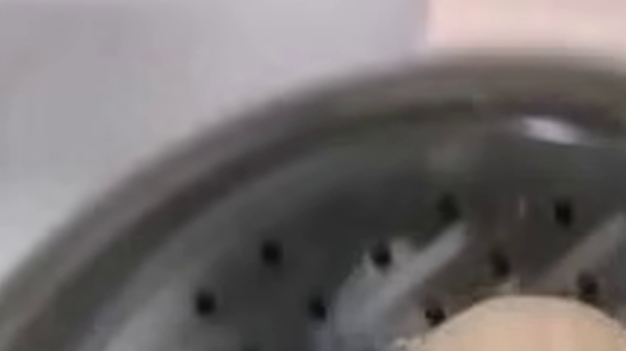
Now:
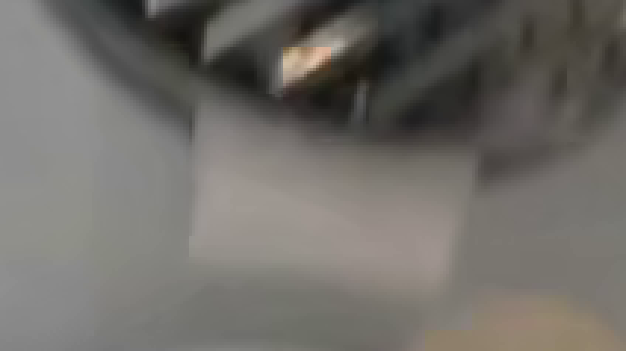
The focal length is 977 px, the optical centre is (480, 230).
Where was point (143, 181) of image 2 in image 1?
out of view
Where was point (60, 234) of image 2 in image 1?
out of view
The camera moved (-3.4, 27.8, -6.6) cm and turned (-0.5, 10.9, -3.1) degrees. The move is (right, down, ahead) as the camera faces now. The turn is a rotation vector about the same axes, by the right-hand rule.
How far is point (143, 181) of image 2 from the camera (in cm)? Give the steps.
Match in image 1: out of view, so can't triangulate
Depth by eye ≈ 46.1 cm
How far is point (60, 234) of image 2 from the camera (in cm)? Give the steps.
Match in image 1: out of view, so can't triangulate
Depth by eye ≈ 45.0 cm
